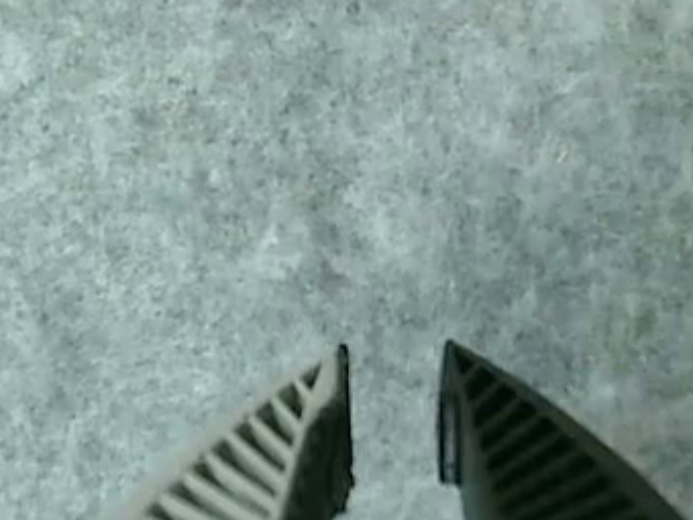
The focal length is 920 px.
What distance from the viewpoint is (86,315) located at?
0.578ft

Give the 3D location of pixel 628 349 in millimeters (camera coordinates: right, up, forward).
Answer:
(46, -15, 147)

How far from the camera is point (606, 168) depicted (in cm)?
14.9

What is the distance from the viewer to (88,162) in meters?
0.177

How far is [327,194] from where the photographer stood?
0.535ft

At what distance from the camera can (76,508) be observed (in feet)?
0.574

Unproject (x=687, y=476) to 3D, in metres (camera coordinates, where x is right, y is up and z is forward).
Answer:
(0.055, -0.035, 0.143)

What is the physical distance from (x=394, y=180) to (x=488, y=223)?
1.8cm

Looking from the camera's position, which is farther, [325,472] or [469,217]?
[469,217]

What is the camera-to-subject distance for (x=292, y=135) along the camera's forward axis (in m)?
0.165

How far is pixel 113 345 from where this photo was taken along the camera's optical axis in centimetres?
17.4

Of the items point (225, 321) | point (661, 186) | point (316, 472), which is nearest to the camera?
point (316, 472)

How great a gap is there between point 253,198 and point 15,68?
5.5cm

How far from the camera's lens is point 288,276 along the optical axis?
0.540 feet

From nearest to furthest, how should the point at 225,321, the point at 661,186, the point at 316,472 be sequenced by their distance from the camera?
the point at 316,472 < the point at 661,186 < the point at 225,321

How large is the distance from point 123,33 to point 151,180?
0.092 ft

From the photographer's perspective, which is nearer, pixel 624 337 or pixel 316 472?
pixel 316 472

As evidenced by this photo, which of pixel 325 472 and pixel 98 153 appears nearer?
pixel 325 472

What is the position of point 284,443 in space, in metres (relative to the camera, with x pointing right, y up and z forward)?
(-0.007, -0.022, 0.110)

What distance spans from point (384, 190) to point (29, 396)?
0.077 m

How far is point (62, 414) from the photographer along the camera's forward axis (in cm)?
17.7

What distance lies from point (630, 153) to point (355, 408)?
64 mm

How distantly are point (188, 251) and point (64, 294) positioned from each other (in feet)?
0.084
